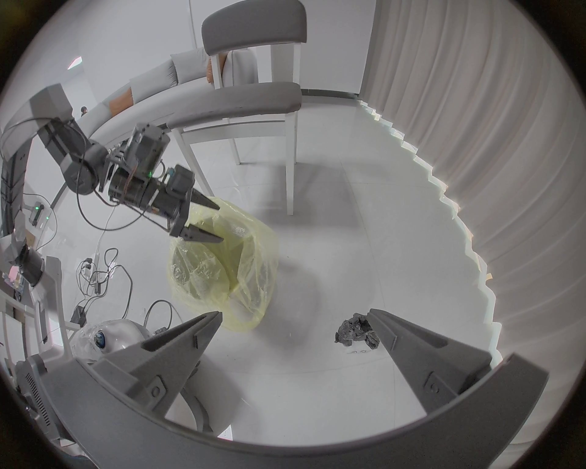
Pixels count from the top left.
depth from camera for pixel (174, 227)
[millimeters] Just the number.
233
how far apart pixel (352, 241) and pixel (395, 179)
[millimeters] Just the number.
565
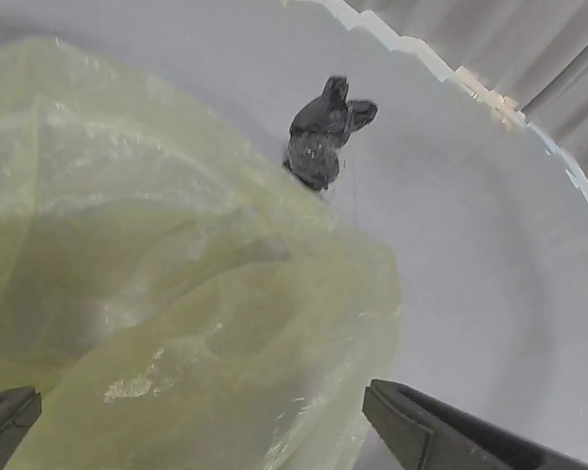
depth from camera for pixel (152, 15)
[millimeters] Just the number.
610
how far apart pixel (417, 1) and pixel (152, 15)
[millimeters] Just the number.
879
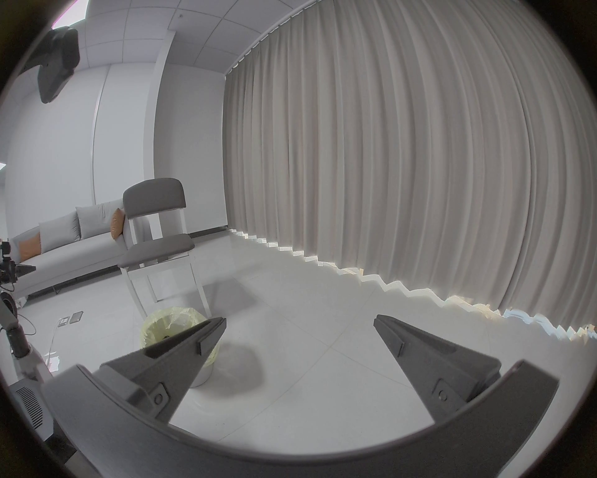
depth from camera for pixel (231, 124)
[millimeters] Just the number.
2088
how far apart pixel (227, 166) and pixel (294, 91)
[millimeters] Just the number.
1628
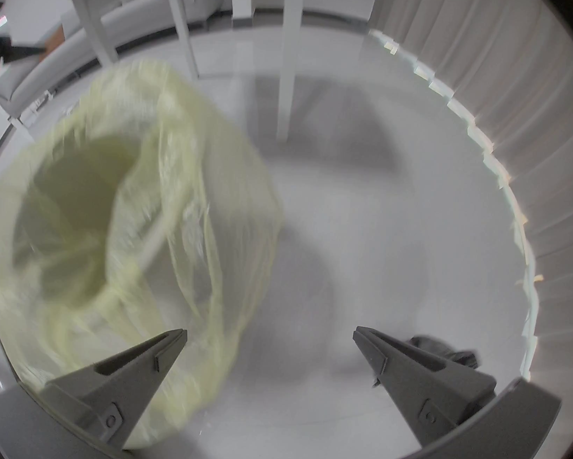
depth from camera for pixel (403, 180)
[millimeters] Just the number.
412
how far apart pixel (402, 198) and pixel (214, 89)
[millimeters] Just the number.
647
